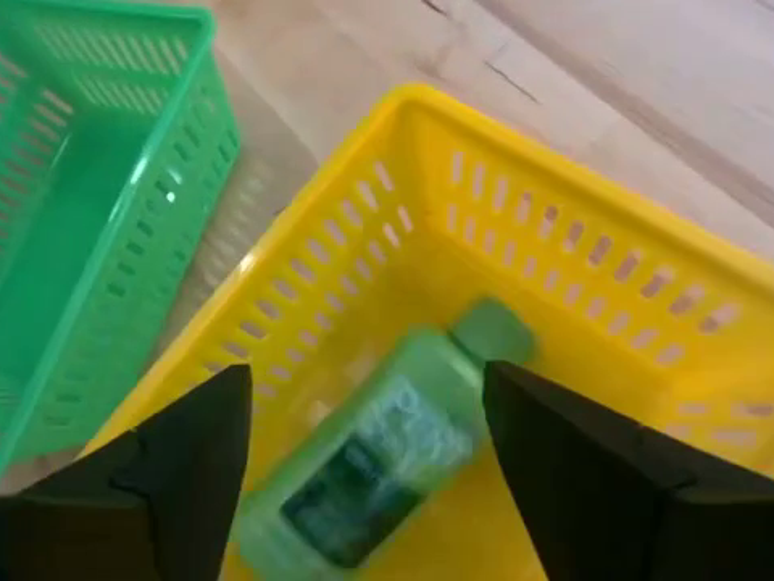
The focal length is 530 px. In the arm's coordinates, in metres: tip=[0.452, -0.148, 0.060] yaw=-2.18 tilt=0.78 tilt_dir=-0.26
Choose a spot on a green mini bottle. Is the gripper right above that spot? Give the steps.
Green mini bottle: at (386, 434)
Going straight down, the gripper lands at: (397, 396)
Offset right in the image ~ -0.003 m
Offset up in the image ~ -0.008 m
Image right, in the arm's axes = (cos(yaw), sin(yaw)) = (cos(-2.18), sin(-2.18)) = (-0.572, -0.820)
Image up, in the arm's axes = (-sin(yaw), cos(yaw)) = (0.820, -0.572)
Move = offset right * image right + offset up * image up = -0.003 * (-0.572, -0.820) + (-0.008) * (0.820, -0.572) = (-0.005, 0.007) m
Goal = tip + move = (0.452, -0.148) + (-0.005, 0.007) = (0.447, -0.141) m
Distance to move = sqrt((-0.005)**2 + 0.007**2) = 0.009 m
Lined up (within 0.02 m)? 0.009 < 0.02, so yes
